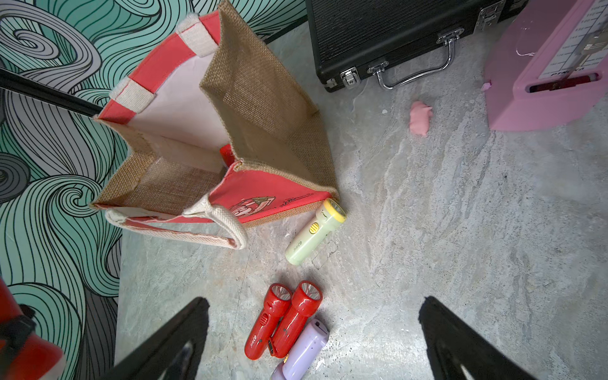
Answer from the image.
Which lies at a greater distance from the gripper's fingertips, the pale green plastic flashlight at <330, 215> or the small pink scrap at <421, 114>? Answer: The small pink scrap
Which way along the image's horizontal axis does the red flashlight at <307, 297> need to go to meet the small pink scrap at <421, 114>? Reply with left or right. Answer: Right
in the picture, is the pale green plastic flashlight at <330, 215> down or up relative to the red flashlight at <307, 297>? Answer: Up
Say the robot moves its gripper 20 inches forward in the direction it's pointing. Would the fingertips end up short of where they'd be level with the red flashlight at <307, 297>? Answer: No
